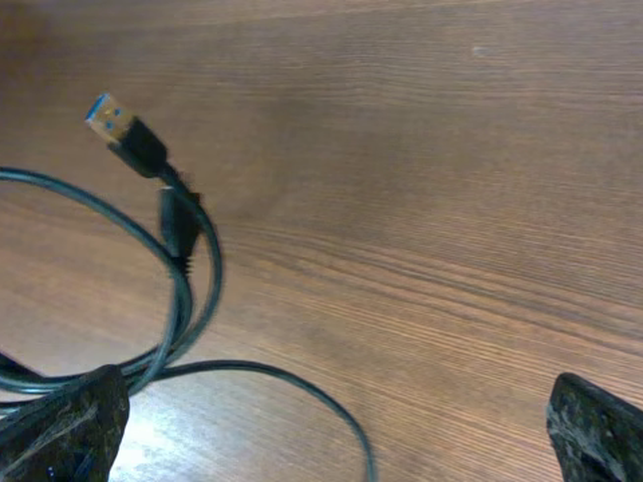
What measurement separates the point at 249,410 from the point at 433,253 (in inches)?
7.61

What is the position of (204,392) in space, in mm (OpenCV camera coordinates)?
(-100, 130, 377)

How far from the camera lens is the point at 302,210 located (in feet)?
1.285

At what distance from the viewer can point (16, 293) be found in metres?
0.524

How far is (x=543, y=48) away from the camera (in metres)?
0.341

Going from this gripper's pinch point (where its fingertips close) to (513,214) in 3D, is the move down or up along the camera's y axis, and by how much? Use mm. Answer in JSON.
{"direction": "up", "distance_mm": 54}

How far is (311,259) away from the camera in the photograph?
1.222ft

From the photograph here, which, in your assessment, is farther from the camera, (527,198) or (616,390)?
(527,198)

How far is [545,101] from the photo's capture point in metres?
0.328

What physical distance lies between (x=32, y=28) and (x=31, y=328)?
1.677 feet

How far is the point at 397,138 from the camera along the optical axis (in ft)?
1.223

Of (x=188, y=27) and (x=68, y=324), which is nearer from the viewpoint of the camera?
(x=68, y=324)

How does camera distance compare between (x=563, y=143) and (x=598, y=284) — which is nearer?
(x=598, y=284)

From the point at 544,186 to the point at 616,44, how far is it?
127mm

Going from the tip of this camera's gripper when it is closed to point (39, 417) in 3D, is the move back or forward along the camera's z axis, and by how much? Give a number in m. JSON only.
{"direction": "back", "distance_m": 0.023}

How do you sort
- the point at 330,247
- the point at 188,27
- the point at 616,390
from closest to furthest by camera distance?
the point at 616,390
the point at 330,247
the point at 188,27

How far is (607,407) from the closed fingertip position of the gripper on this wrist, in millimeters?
51

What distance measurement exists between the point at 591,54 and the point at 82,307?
53.1 centimetres

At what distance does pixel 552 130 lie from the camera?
319 mm

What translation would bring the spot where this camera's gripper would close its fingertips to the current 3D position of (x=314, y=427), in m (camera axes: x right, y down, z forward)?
(-0.010, 0.106, 0.234)

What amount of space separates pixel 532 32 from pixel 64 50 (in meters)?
0.638

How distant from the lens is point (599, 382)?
261mm

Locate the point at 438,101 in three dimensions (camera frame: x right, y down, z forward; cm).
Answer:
(10.1, -12.0, 36.7)

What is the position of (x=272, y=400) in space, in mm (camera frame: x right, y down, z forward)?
(-38, 127, 348)

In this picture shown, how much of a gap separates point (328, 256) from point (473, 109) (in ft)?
0.560

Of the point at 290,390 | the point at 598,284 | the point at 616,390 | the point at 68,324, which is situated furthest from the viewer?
the point at 68,324

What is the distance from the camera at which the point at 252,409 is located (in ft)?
1.161
